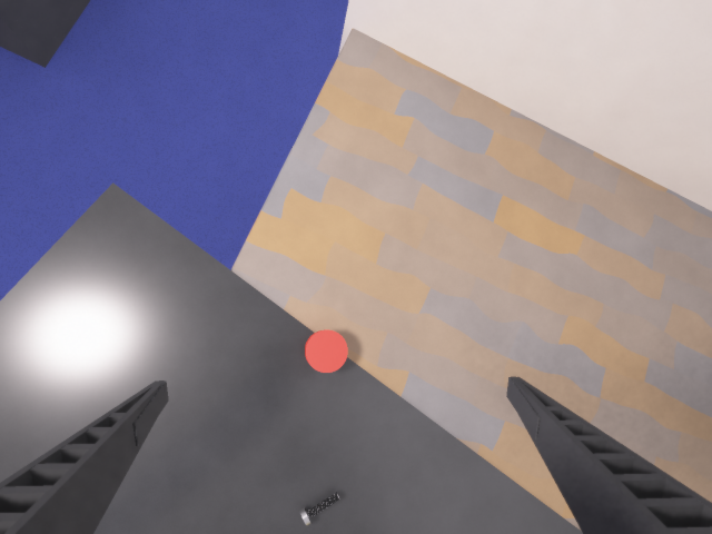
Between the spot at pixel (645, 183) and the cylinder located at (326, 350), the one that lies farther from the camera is the spot at pixel (645, 183).
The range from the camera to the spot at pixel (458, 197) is 493 mm.
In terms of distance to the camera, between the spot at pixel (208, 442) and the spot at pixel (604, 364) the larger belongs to the spot at pixel (604, 364).
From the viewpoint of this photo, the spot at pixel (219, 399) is 416 mm away.
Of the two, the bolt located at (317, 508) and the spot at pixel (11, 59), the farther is the spot at pixel (11, 59).
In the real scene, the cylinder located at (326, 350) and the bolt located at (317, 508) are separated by 149 mm, point to point.
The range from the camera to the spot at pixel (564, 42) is 410 mm.
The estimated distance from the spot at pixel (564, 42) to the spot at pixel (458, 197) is 178 mm.
